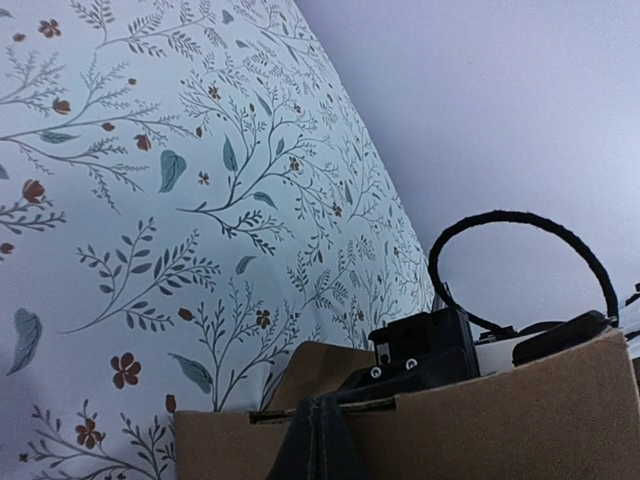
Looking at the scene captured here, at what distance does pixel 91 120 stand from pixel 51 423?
15.4cm

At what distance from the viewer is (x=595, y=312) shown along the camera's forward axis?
0.377ft

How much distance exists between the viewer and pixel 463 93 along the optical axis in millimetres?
555

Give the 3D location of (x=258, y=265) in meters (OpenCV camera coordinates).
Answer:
(-0.041, 0.022, 0.239)

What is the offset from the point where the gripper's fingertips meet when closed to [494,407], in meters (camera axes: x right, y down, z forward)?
(0.046, -0.008, -0.020)

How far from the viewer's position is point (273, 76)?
0.354 m

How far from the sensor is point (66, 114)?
14.1 centimetres

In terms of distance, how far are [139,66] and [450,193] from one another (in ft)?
1.934

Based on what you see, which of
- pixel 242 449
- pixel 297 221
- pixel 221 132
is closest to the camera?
pixel 242 449

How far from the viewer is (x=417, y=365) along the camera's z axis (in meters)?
0.141

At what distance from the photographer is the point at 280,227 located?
0.275 m

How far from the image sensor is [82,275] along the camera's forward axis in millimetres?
131

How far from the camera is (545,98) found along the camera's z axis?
0.498 meters

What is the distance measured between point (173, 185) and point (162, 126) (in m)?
0.043

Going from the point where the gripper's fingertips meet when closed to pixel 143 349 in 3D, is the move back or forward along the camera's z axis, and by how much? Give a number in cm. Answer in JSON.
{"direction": "forward", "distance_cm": 5.3}

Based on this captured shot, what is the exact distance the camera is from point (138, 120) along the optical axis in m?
0.184

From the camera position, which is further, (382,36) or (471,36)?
(382,36)

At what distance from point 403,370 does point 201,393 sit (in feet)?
0.348

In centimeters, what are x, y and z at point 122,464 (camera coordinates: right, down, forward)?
(-8.7, 10.3, 11.2)

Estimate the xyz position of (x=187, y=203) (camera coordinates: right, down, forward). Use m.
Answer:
(-0.080, -0.020, 0.201)

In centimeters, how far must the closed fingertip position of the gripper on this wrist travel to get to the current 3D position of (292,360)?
13.8

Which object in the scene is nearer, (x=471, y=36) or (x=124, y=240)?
(x=124, y=240)

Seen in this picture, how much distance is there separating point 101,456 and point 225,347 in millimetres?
97

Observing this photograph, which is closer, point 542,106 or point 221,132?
point 221,132

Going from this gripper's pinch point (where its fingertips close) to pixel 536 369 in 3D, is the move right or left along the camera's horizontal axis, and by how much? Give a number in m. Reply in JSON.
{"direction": "right", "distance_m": 0.055}

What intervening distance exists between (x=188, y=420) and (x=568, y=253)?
2.463 feet

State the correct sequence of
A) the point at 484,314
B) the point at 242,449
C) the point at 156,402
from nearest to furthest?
the point at 242,449, the point at 156,402, the point at 484,314
